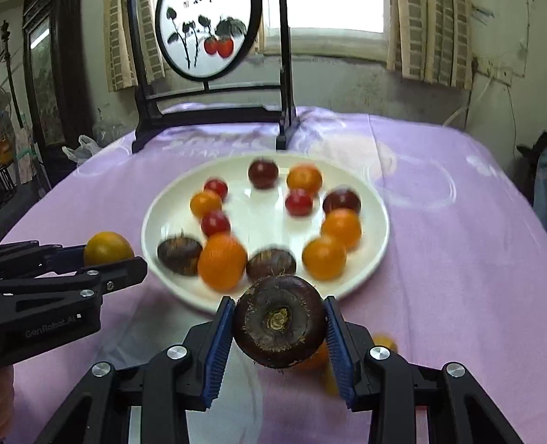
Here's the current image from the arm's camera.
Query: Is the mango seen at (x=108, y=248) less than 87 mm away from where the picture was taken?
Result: no
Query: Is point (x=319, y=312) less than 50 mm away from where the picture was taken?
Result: no
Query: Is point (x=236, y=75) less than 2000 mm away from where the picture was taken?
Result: yes
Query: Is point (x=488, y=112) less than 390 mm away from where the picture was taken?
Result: no
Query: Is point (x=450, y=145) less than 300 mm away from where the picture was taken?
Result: no
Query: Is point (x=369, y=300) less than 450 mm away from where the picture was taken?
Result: yes
